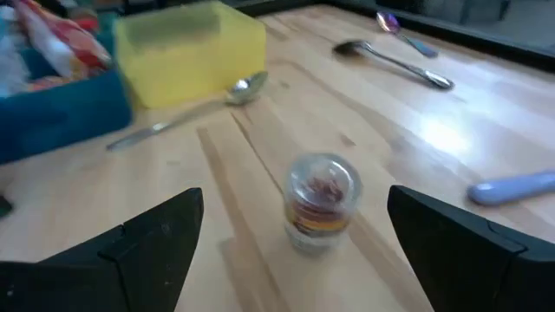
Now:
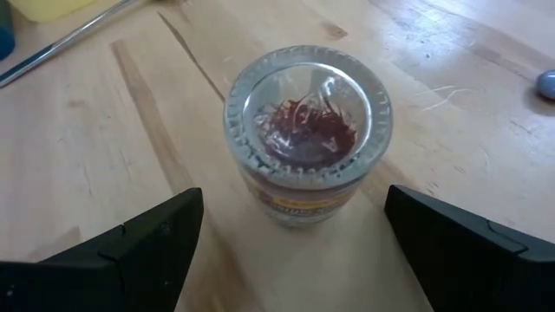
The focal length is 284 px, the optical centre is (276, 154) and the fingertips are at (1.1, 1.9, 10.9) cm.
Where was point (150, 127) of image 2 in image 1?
[220, 184]
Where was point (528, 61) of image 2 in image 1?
[466, 177]
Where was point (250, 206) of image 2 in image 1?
[282, 240]
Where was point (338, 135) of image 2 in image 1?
[335, 195]
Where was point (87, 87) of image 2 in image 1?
[179, 154]
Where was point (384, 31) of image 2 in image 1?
[379, 147]
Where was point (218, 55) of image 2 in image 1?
[268, 146]
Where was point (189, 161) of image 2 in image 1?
[244, 208]
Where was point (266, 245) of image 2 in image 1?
[290, 264]
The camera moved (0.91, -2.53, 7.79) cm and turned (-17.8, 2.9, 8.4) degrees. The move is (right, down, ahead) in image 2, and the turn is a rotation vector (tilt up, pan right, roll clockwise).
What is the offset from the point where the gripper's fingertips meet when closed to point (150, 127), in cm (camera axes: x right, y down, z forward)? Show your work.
Same point in image 1: (220, 184)
Lens distortion: small
With the camera's turn undone = (220, 184) rotated by (17.8, -2.9, -8.4) degrees = (203, 104)
Shift in x = 203 - 150 = 53 px
Pixels from centre = 203 - 276 = -73 px
Depth = (focal length · move right - pixels from centre · move ahead) / shift = (284 · 0.91 - (-73) · 7.79) / 53 = (258.44 - (-568.67)) / 53 = 827.11 / 53 = 15.6 cm
Right of the camera = (x - centre x) · depth / focal length = (150 - 276) · 15.6 / 284 = -6.9 cm
Down from the camera = (y - centre y) · depth / focal length = (127 - 154) · 15.6 / 284 = -1.5 cm
From the fingertips = (right, down, depth) - fingertips = (-6.9, -1.5, 15.6) - (1.1, 1.9, 10.9) = (-8.0, -3.4, 4.7) cm
Between the fingers? no
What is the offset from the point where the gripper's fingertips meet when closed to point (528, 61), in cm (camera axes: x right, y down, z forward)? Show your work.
Same point in image 1: (466, 177)
Lens distortion: small
With the camera's turn undone = (466, 177) rotated by (17.8, -2.9, -8.4) degrees = (447, 61)
Shift in x = 447 - 528 = -81 px
Pixels from centre = 447 - 276 = 171 px
Depth = (focal length · move right - pixels from centre · move ahead) / shift = (284 · 0.91 - 171 · 7.79) / (-81) = (258.44 - 1332.09) / (-81) = -1073.65 / (-81) = 13.3 cm
Right of the camera ≈ 12.0 cm
Down from the camera ≈ -4.4 cm
From the fingertips = (right, down, depth) - fingertips = (12.0, -4.4, 13.3) - (1.1, 1.9, 10.9) = (10.9, -6.3, 2.4) cm
Between the fingers? no
